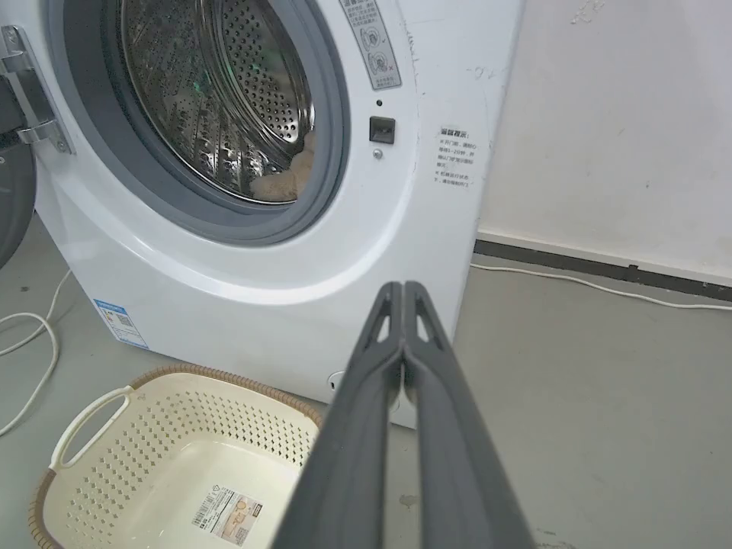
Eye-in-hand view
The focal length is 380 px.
Question: Is the point at <5, 343> more in the foreground than the point at <269, 482>?
Answer: No

Question: For this photo, is the point at <540, 325> or the point at <391, 48> closer to the camera?
Answer: point at <391, 48>

Question: How far into the scene is the point at <592, 278>, counting from the camera? I need it in millimetres.
Answer: 875

Question: How far is the point at <391, 48> located from the point at <257, 409>? I need it in millimetres.
Answer: 470

Question: Distance between the point at <269, 482> and the point at <5, 343> please
I need it in millimetres.
Answer: 636

